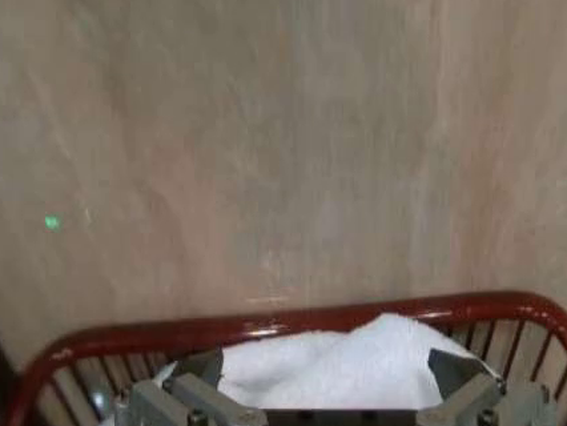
From the viewpoint of this photo, pixel <212, 278> is 33.0 centimeters away.
Pixel <481, 184> lies at roughly 29.5 centimeters from the camera.
The estimated depth of pixel <157, 159> from the camera is 27.9 centimeters.
The distance from pixel <537, 165> to pixel <494, 43> is 8.3 centimeters.
The z-distance from the camera to pixel <521, 332> is 35.8 centimeters.
